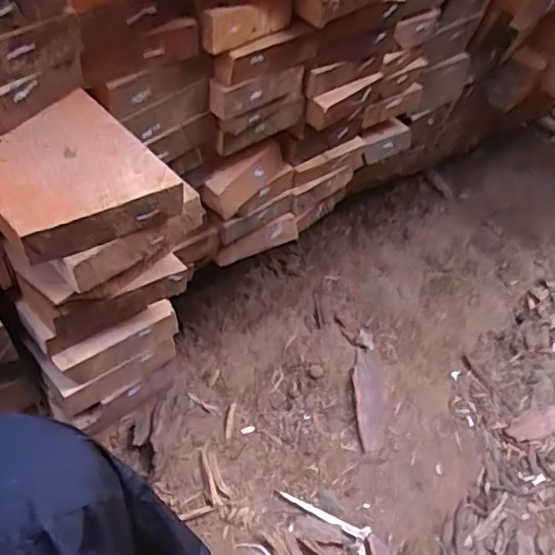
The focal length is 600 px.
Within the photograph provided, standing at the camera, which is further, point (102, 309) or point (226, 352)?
point (226, 352)

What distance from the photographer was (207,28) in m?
0.575

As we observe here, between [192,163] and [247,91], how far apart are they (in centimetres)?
9.2

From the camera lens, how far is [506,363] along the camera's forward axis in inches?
44.04

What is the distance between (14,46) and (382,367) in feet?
2.436

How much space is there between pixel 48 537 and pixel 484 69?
104.8 centimetres

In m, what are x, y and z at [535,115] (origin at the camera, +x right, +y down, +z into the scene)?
(0.556, -0.327, 1.414)

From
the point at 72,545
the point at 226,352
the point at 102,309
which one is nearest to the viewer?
the point at 72,545

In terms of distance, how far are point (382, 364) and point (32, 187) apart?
0.715 metres

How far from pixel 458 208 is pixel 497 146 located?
0.641 ft

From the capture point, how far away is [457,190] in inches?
51.26

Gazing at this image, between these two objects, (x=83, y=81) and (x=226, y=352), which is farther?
(x=226, y=352)

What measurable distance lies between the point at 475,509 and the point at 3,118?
836 mm

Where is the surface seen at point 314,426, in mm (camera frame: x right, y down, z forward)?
(58, 237, 903)

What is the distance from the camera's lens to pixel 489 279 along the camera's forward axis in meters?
1.230

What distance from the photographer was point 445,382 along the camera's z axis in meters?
1.044

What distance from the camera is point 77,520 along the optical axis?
0.977 ft

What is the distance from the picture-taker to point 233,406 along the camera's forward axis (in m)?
0.886

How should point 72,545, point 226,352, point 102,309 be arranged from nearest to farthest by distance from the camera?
point 72,545, point 102,309, point 226,352

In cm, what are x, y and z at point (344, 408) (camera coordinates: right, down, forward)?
(10.7, 21.6, 93.5)

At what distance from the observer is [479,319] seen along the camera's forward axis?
116.6 cm

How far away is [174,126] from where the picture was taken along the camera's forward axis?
24.40 inches
